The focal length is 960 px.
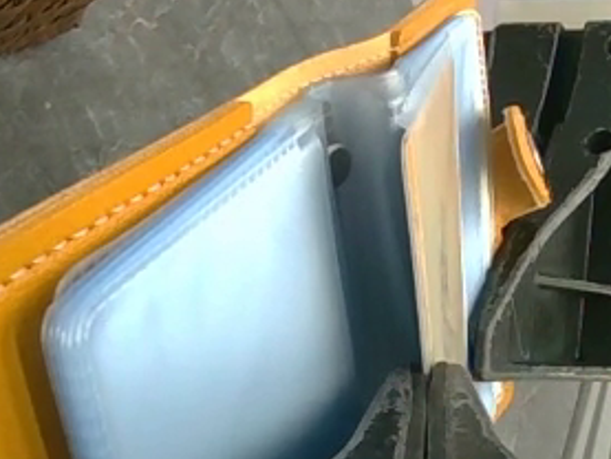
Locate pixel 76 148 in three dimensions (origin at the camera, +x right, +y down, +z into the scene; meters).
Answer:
(-0.075, -0.027, 0.336)

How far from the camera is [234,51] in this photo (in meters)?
0.461

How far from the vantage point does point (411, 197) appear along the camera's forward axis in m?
0.135

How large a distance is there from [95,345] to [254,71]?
1.267 ft

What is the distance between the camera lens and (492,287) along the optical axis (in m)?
0.206

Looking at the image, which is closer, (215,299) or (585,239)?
(215,299)

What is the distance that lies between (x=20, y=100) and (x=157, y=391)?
24.0cm

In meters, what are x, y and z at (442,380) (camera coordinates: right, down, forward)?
(0.019, 0.021, 0.131)

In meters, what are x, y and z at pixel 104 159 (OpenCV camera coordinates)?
(-0.068, -0.024, 0.346)

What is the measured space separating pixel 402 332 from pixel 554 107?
0.144 metres

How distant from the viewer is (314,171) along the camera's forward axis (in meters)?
0.128

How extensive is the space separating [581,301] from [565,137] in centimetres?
4.5

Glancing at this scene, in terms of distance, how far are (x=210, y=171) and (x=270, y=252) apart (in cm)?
1.3

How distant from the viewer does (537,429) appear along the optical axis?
22.73 inches

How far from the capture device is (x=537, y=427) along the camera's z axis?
0.577m

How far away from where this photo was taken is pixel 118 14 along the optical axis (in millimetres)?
393

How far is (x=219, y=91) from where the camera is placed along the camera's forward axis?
434mm

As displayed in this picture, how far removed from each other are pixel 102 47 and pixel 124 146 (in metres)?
0.042

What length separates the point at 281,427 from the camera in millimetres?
124
